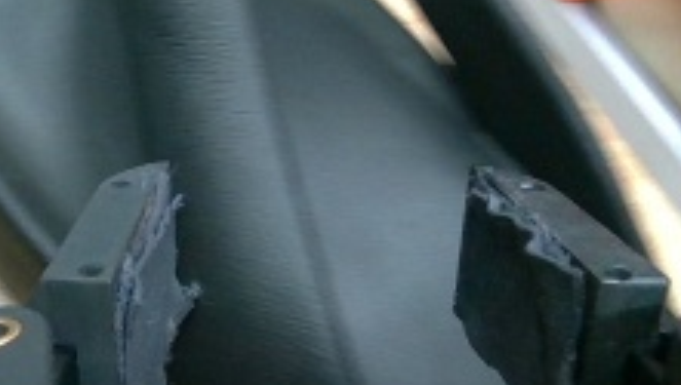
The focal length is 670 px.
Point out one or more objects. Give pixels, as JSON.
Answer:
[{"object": "smooth black slipper", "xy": [244, 149]}]

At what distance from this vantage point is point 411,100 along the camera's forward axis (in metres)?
0.188

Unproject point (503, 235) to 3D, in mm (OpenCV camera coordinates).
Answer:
(22, 6, 97)

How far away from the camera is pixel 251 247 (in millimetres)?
100

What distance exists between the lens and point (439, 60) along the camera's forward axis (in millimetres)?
202

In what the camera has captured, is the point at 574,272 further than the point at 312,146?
No

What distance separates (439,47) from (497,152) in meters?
0.037

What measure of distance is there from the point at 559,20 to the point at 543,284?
0.150m

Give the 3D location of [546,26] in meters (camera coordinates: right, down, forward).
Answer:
(0.063, -0.052, 0.219)

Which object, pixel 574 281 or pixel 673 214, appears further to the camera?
pixel 673 214

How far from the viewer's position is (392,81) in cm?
18.9

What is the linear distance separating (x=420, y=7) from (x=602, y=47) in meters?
0.054

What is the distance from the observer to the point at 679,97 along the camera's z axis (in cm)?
20.2

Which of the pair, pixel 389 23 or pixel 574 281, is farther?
pixel 389 23

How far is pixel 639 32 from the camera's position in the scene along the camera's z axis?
0.672 ft

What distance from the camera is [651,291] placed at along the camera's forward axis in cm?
7.7

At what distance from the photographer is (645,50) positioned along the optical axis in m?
0.205
